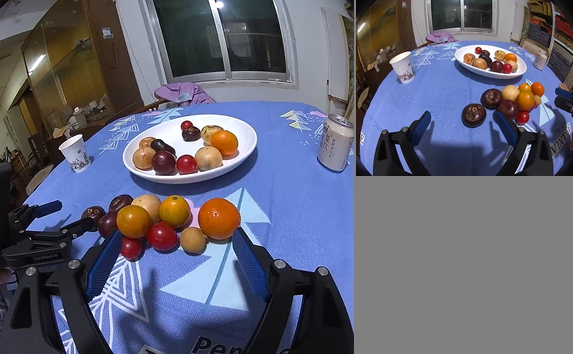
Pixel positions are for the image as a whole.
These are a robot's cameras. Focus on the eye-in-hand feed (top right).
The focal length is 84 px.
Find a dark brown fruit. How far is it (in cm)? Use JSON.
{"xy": [473, 115], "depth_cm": 12.4}
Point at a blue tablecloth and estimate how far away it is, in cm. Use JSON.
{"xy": [437, 94], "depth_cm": 18.2}
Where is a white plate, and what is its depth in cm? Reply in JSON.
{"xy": [520, 63], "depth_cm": 24.3}
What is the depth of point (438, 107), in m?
0.158
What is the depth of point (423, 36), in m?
1.035
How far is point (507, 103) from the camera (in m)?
0.121
